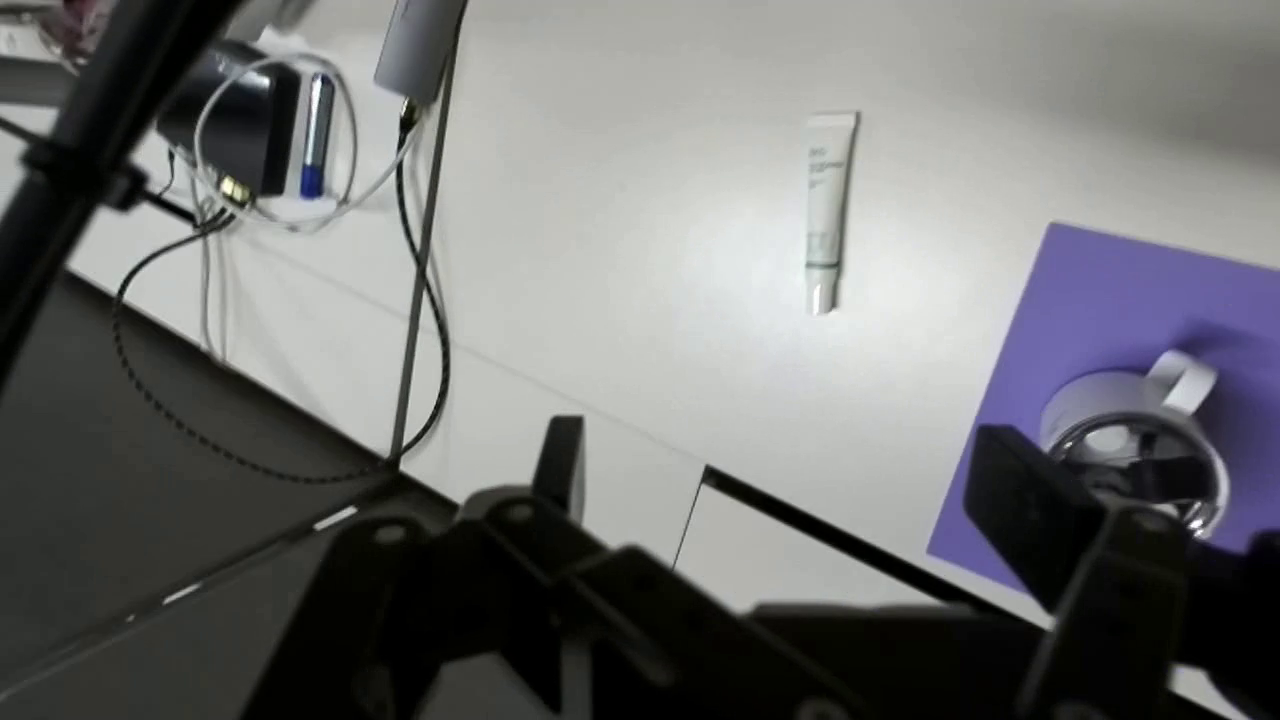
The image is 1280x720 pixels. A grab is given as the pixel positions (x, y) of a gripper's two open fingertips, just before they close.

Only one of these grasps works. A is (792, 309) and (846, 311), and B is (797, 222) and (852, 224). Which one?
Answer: B

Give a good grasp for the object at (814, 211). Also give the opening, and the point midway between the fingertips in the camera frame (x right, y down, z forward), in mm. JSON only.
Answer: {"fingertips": [[792, 221], [857, 221]], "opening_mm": 48, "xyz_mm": [131, -103, 531]}

